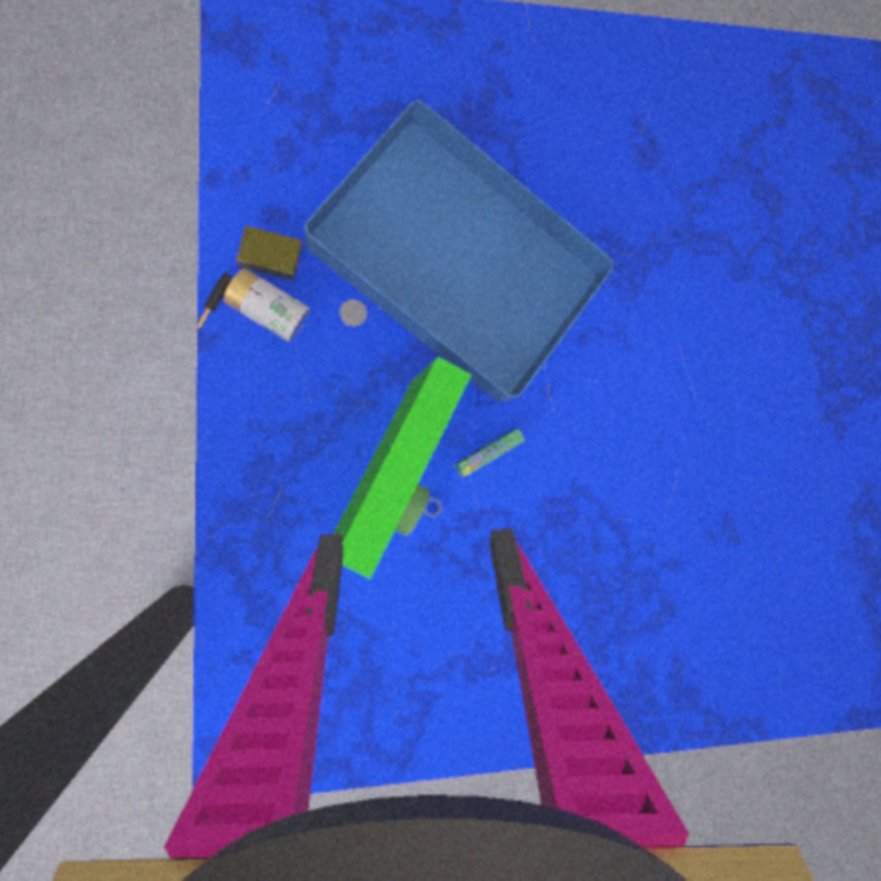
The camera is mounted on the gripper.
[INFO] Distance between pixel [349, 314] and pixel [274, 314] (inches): 2.7
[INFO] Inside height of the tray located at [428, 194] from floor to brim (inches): 1.2
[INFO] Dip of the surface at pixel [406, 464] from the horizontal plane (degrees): 0
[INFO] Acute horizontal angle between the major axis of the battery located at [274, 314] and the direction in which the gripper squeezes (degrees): 32
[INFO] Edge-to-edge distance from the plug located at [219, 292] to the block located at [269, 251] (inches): 0.4
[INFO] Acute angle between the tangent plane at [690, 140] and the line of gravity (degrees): 90
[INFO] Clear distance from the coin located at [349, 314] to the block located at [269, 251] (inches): 1.8
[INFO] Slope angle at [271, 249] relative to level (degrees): 0
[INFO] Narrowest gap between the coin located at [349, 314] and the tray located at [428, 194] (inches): 0.3
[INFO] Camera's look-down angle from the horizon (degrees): 77
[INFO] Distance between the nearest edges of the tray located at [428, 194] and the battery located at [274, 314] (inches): 1.7
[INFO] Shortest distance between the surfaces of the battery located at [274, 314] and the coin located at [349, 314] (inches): 1.1
